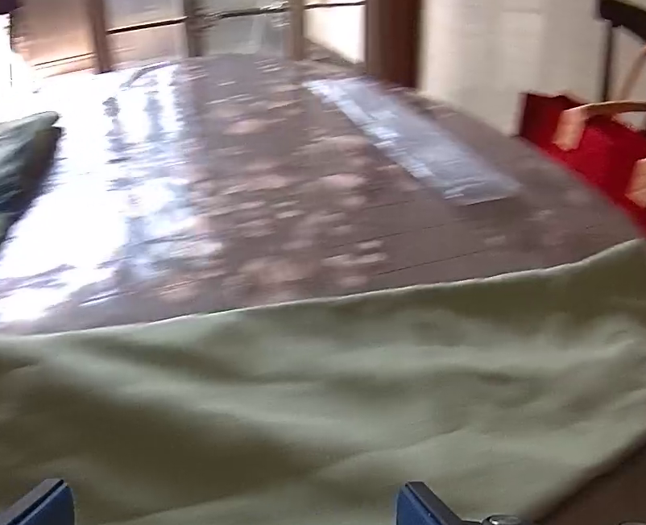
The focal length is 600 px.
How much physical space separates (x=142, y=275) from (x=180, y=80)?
1.242 ft

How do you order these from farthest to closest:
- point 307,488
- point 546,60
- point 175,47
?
point 175,47 → point 546,60 → point 307,488

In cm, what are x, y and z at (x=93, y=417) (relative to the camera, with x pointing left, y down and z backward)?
(8.4, 5.6, -20.3)

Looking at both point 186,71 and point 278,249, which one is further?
point 186,71

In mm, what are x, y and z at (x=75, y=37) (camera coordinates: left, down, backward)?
(973, -963, -2208)

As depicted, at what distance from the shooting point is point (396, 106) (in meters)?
0.568

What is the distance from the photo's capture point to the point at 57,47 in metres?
2.202

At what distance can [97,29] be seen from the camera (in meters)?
2.087

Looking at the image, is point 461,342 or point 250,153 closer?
point 461,342

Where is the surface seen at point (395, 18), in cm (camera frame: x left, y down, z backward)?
(-33.2, -104.1, -239.8)

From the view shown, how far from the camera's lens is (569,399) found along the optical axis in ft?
0.820

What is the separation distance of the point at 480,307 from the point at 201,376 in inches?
5.61

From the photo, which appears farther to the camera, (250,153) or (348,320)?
(250,153)

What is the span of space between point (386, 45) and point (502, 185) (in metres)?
2.218

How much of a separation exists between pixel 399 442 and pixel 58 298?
0.178 metres

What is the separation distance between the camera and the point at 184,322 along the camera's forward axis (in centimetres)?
25.6

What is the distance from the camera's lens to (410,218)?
375mm

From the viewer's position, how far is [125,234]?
334 mm

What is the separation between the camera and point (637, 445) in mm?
228

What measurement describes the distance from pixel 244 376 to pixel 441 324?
10.2 cm

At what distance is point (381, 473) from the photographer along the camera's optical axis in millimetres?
207

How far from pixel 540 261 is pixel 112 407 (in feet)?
0.853

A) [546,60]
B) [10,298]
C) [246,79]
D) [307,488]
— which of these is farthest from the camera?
[546,60]
